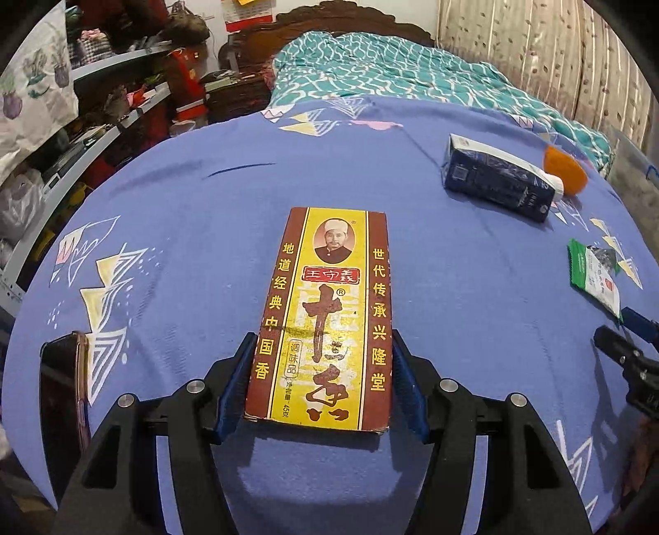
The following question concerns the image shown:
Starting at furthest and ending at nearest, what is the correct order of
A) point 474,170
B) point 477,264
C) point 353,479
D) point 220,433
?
1. point 474,170
2. point 477,264
3. point 353,479
4. point 220,433

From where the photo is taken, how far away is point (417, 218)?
18.7 cm

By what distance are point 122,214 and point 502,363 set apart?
375 mm

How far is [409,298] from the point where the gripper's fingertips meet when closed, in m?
0.057

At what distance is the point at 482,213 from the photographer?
19.3cm

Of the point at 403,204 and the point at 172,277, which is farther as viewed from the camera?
the point at 403,204

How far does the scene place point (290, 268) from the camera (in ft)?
0.404

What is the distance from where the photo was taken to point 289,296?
0.375ft

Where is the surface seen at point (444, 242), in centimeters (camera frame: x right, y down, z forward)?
(8.9, -2.6, 17.1)

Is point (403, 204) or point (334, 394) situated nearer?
point (334, 394)

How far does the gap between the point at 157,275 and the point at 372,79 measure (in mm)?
991

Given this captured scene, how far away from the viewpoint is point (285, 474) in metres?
0.090

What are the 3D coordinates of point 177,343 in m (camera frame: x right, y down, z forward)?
(-0.086, 0.039, 0.127)

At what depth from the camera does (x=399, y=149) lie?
0.894 ft

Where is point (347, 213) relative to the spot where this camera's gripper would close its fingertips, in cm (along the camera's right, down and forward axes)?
(1.4, -7.2, 1.6)

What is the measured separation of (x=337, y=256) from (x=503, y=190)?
183mm

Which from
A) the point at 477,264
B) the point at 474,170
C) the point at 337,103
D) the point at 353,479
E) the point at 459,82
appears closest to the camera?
the point at 353,479

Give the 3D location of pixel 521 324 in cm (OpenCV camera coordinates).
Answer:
(13.0, 3.1, 12.7)

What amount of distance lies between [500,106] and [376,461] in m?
0.945

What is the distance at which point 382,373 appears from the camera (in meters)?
0.093

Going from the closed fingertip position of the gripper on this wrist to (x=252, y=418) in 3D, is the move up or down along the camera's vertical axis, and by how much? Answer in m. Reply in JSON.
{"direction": "down", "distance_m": 0.020}

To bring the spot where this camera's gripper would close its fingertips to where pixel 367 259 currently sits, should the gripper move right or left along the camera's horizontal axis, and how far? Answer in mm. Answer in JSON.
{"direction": "right", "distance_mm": 22}

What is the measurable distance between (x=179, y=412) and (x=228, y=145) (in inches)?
13.53

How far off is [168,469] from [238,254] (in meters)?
0.146

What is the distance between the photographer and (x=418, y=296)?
0.145m

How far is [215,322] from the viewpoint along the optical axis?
13.7 centimetres

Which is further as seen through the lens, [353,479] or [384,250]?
[384,250]
